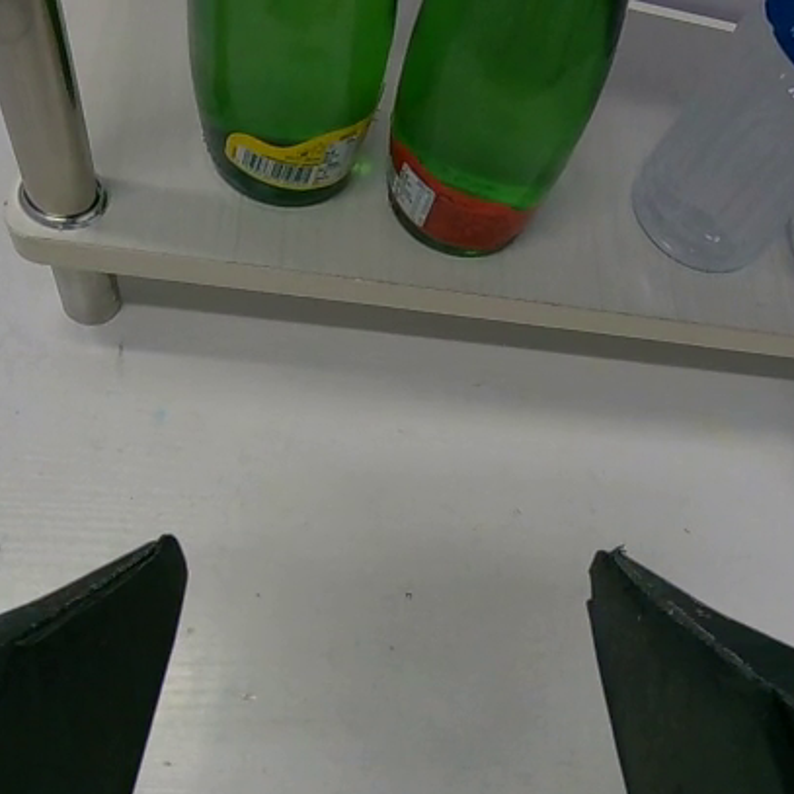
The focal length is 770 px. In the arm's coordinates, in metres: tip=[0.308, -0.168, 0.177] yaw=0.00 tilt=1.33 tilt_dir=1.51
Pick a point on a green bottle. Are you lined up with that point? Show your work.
Green bottle: pixel (502, 82)
Going straight down, the gripper lands at: (292, 696)
Offset right in the image: about 0.035 m
Offset up in the image: about 0.167 m
Image right, in the arm's axes = (cos(yaw), sin(yaw)) = (cos(0.00), sin(0.00)) = (1.000, 0.000)
Image up, in the arm's axes = (-sin(yaw), cos(yaw)) = (0.000, 1.000)
Move = offset right * image right + offset up * image up = 0.035 * (1.000, 0.000) + 0.167 * (0.000, 1.000) = (0.035, 0.167) m
Goal = tip + move = (0.308, -0.168) + (0.035, 0.167) = (0.343, -0.001) m
Distance to move = sqrt(0.035^2 + 0.167^2) = 0.171 m
Lined up (within 0.02 m)? 0.171 >= 0.02, so no
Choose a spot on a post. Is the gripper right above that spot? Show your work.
Post: pixel (24, 47)
Going straight down, the gripper lands at: (292, 696)
Offset right in the image: about -0.104 m
Offset up in the image: about 0.154 m
Image right, in the arm's axes = (cos(yaw), sin(yaw)) = (cos(0.00), sin(0.00)) = (1.000, 0.000)
Image up, in the arm's axes = (-sin(yaw), cos(yaw)) = (0.000, 1.000)
Move = offset right * image right + offset up * image up = -0.104 * (1.000, 0.000) + 0.154 * (0.000, 1.000) = (-0.104, 0.154) m
Goal = tip + move = (0.308, -0.168) + (-0.104, 0.154) = (0.204, -0.014) m
Distance to move = sqrt((-0.104)^2 + 0.154^2) = 0.186 m
Lined up (within 0.02 m)? 0.186 >= 0.02, so no
